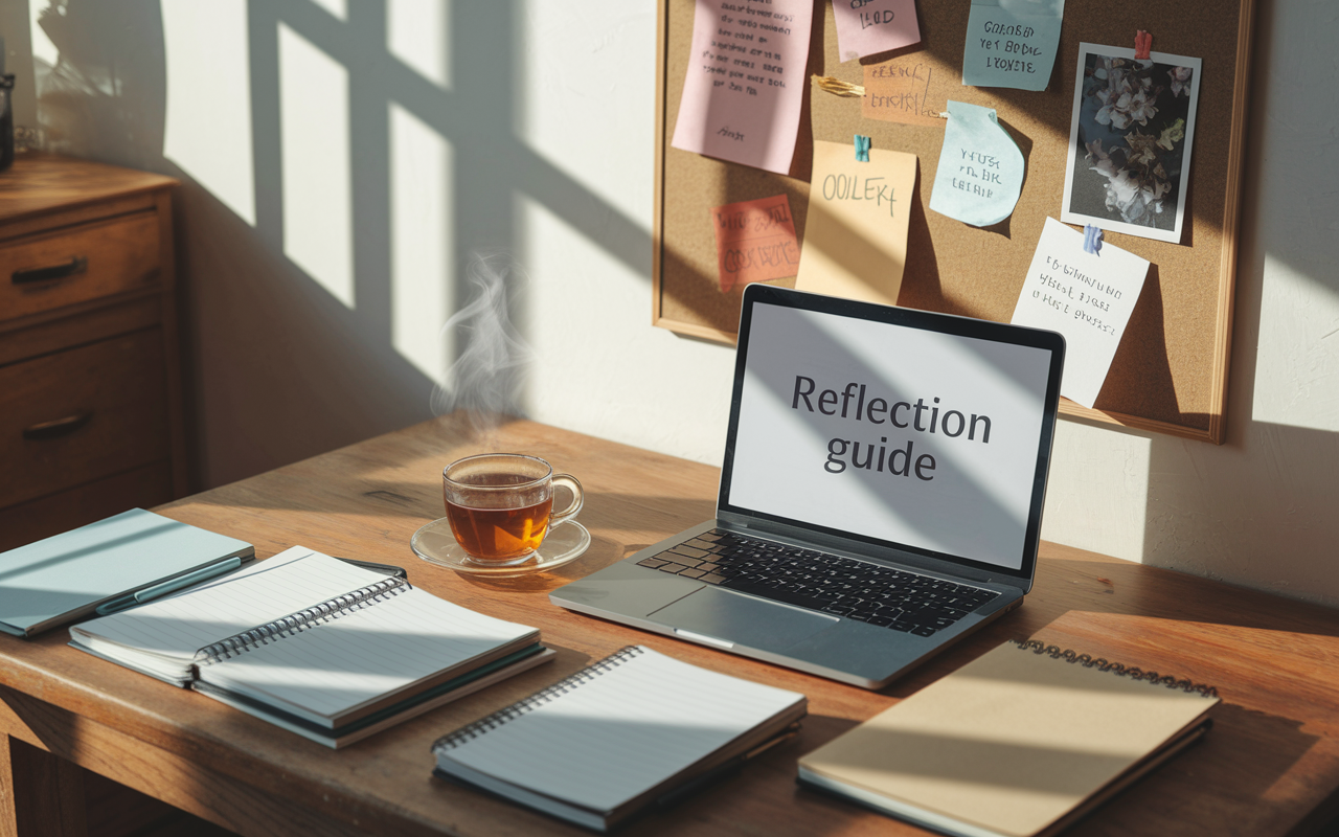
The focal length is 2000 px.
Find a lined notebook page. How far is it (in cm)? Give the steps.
Position in the image: (622, 731)
Opposite edges: (440, 755), (802, 697)
Apparent size = sqrt((802 - 440)**2 + (755 - 697)**2) = 367 px
Actual size ~ 25.0 cm
Distance = focal length * actual size / apparent size = 2000 * 25.0 / 367 = 136.2 cm
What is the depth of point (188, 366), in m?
2.461
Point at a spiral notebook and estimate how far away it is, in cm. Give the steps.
Position in the image: (315, 647)
Opposite edges: (70, 631), (548, 655)
Apparent size = sqrt((548 - 70)**2 + (655 - 631)**2) = 479 px
Actual size ~ 35.4 cm
Distance = focal length * actual size / apparent size = 2000 * 35.4 / 479 = 147.8 cm
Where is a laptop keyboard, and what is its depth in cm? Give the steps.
Position in the image: (822, 583)
Opposite edges: (637, 561), (989, 602)
Apparent size = sqrt((989 - 637)**2 + (602 - 561)**2) = 354 px
Actual size ~ 28.6 cm
Distance = focal length * actual size / apparent size = 2000 * 28.6 / 354 = 161.6 cm
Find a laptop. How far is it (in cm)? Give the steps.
Position in the image: (859, 493)
Opposite edges: (665, 634), (1060, 336)
Apparent size = sqrt((1060 - 665)**2 + (634 - 336)**2) = 495 px
Actual size ~ 40.6 cm
Distance = focal length * actual size / apparent size = 2000 * 40.6 / 495 = 164.0 cm
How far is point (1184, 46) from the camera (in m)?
1.602
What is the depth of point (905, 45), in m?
1.741
